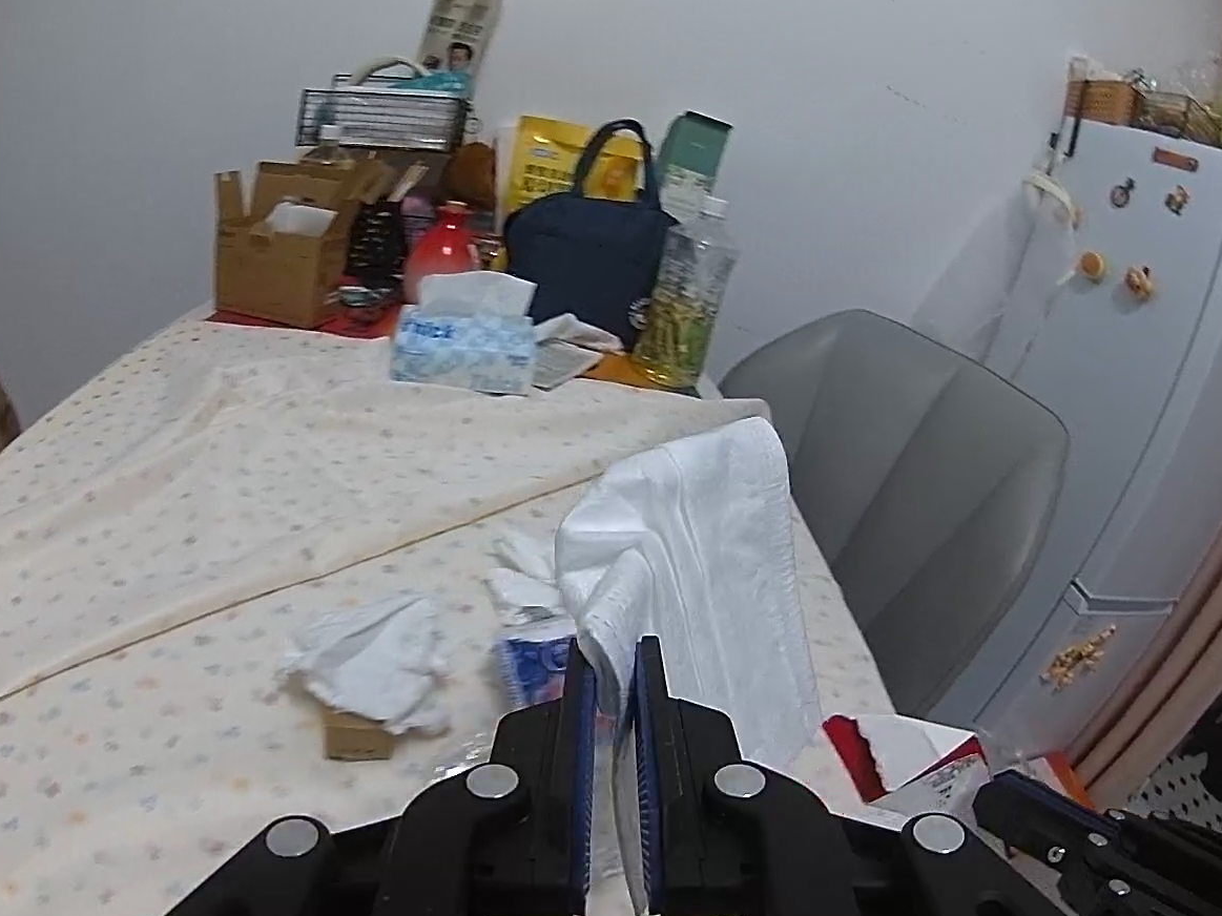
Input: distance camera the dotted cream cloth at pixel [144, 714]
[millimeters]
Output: About 233mm
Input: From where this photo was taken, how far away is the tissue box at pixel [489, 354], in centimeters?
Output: About 58.0cm
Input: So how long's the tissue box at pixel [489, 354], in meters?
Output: About 0.134m
